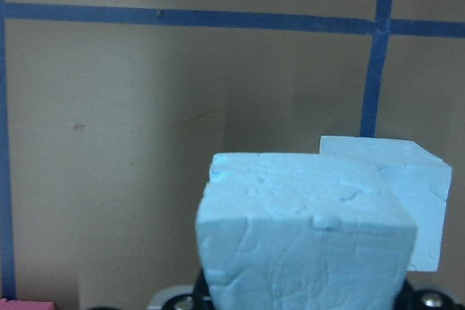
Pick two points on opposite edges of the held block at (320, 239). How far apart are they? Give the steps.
Real span ~ 6.0 cm
Edge pixels: (197, 239), (415, 239)
Span in pixels = 415 - 197 = 218 px
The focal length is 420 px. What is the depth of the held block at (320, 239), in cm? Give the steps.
Depth = focal length * real span / span in pixels = 420 * 6.0 / 218 = 11.6 cm
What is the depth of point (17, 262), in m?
0.289
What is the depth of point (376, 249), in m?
0.116
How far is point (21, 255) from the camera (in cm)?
28.8
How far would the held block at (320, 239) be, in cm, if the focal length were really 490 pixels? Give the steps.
Depth = focal length * real span / span in pixels = 490 * 6.0 / 218 = 13.5 cm
